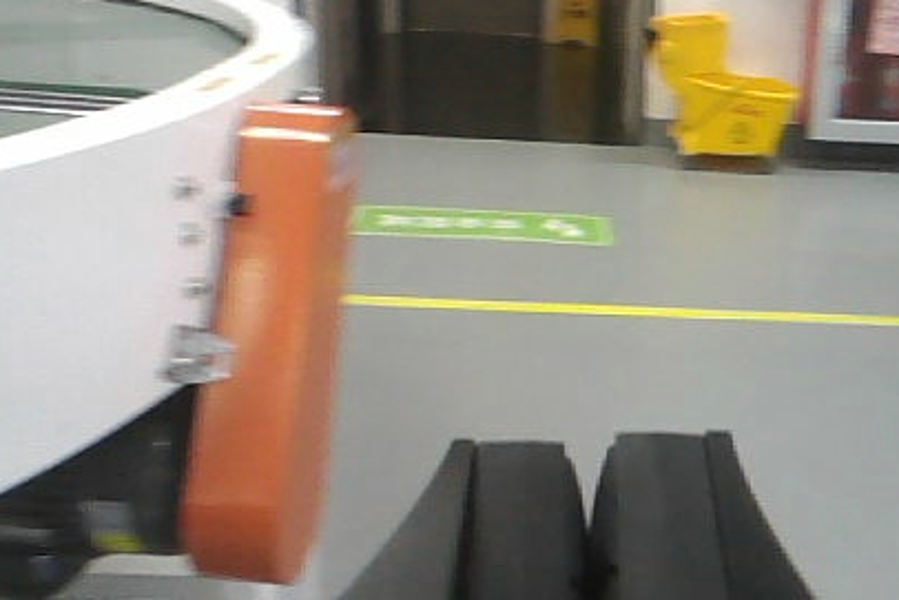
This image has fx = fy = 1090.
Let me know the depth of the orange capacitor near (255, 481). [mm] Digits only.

942

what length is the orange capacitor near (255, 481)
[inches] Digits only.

16.8

